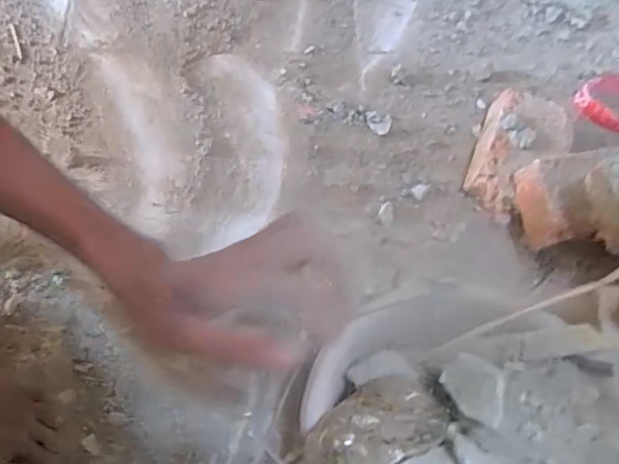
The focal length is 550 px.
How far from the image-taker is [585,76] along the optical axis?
79.3 centimetres

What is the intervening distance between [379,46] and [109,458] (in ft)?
2.048

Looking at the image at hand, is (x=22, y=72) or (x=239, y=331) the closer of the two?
(x=239, y=331)

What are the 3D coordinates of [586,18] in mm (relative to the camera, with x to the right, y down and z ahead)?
(370, -289, 855)

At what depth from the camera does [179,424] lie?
1.677 ft

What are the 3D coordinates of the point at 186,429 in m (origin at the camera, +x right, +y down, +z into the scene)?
(-0.121, 0.194, 0.510)

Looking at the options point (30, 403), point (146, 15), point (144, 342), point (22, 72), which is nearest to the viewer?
point (30, 403)

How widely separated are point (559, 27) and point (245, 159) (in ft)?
1.584

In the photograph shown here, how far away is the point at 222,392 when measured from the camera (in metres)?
0.534

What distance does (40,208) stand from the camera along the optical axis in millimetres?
354

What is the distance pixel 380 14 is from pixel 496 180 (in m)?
0.320

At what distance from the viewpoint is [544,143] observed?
2.273ft

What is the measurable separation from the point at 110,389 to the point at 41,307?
12.3cm

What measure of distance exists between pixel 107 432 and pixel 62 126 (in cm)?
39.2

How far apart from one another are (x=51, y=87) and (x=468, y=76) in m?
0.549

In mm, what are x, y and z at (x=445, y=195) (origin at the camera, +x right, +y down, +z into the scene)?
(153, -40, 686)

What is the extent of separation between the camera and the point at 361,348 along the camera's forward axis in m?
0.446

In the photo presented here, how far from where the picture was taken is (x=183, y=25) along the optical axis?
0.774 metres

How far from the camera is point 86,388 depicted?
0.509m

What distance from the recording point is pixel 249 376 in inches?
21.49

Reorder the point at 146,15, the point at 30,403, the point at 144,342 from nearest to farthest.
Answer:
the point at 30,403 < the point at 144,342 < the point at 146,15

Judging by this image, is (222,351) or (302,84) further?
(302,84)

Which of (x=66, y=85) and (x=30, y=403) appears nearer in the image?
(x=30, y=403)
